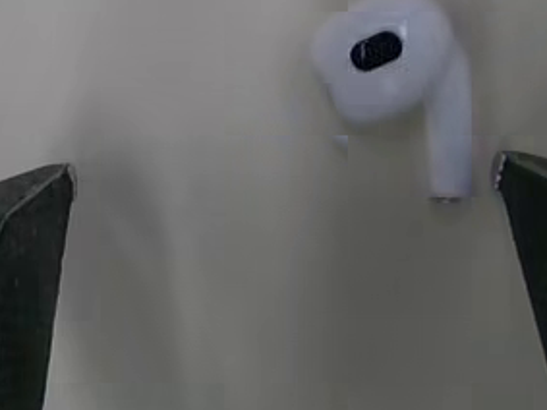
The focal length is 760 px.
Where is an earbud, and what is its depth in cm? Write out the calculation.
Position in the image: (389, 57)
Edge pixels: (359, 1), (463, 198)
Apparent size = sqrt((463 - 359)**2 + (198 - 1)**2) = 223 px
Actual size ~ 3.1 cm
Depth = focal length * actual size / apparent size = 760 * 3.1 / 223 = 10.6 cm
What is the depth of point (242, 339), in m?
0.115
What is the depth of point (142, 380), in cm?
11.9
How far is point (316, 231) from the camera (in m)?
0.108
